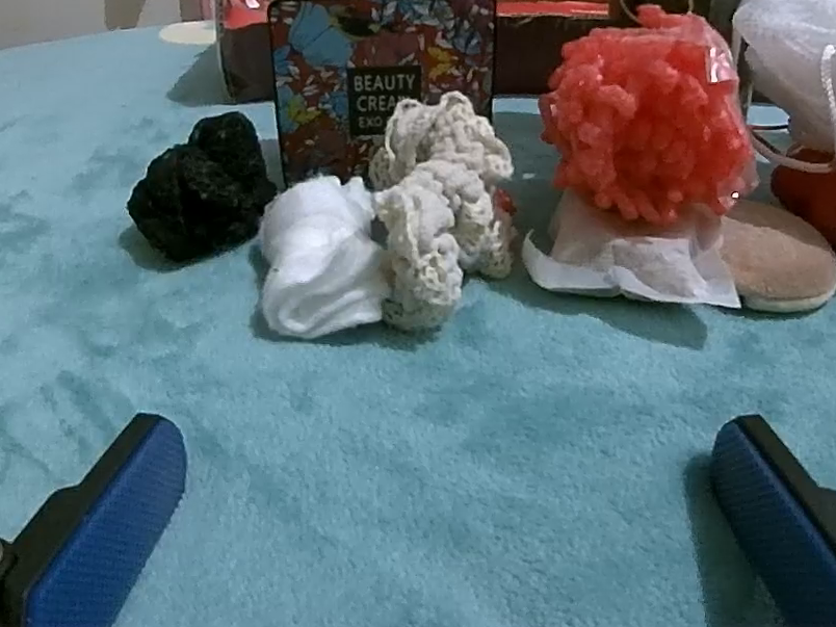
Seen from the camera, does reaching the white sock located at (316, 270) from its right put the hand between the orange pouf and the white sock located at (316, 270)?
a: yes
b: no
a: yes
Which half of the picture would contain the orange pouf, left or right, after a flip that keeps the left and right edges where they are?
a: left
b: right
b: right
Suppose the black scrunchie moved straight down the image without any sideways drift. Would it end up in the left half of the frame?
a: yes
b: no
a: yes
